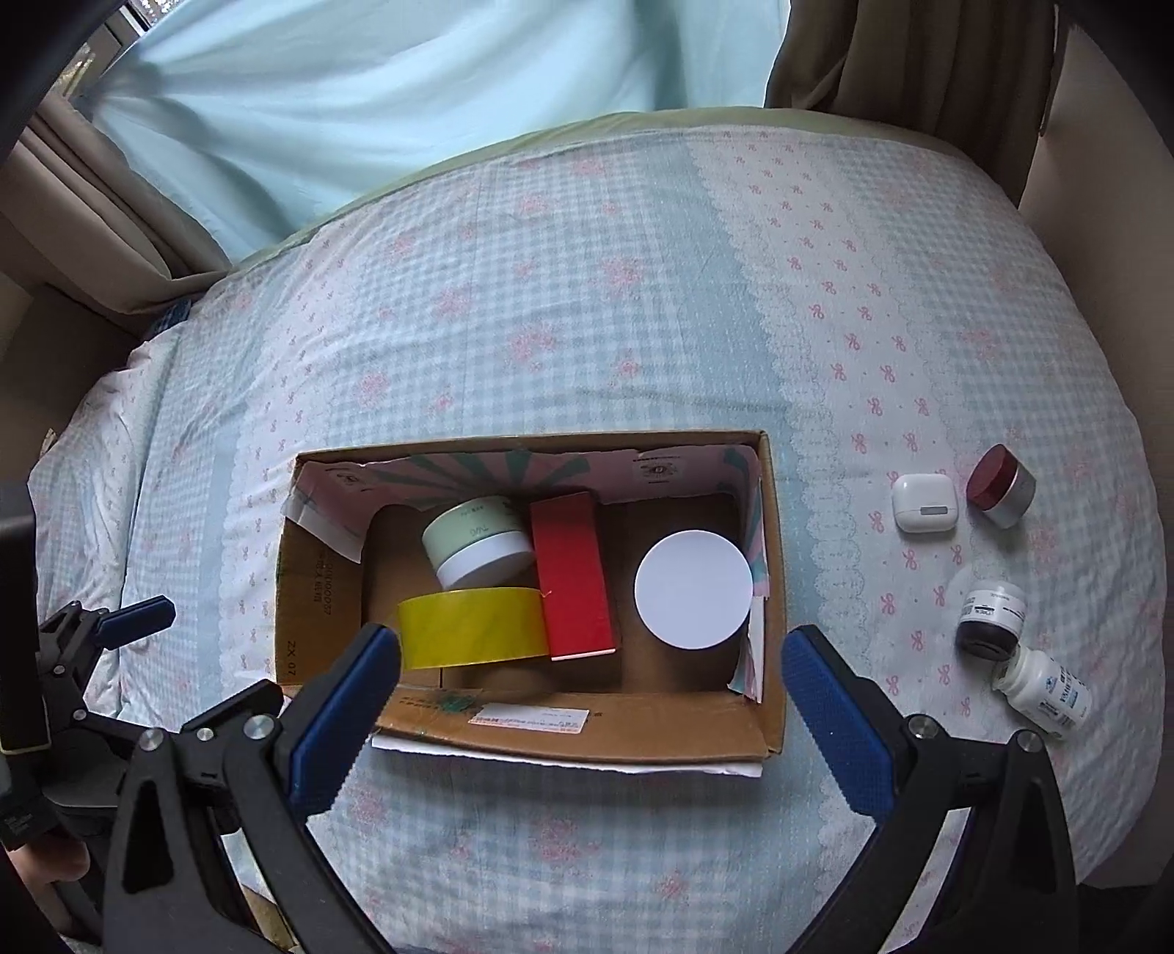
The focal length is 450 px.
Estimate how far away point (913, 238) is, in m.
0.32
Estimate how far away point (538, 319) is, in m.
0.38
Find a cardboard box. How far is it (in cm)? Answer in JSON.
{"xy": [587, 723], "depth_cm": 23.4}
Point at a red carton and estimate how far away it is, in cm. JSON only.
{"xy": [573, 576], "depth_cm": 28.1}
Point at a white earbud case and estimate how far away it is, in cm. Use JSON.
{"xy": [924, 502], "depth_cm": 26.1}
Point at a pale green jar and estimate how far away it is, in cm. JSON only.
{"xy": [476, 542], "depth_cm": 27.1}
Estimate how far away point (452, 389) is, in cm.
38.1
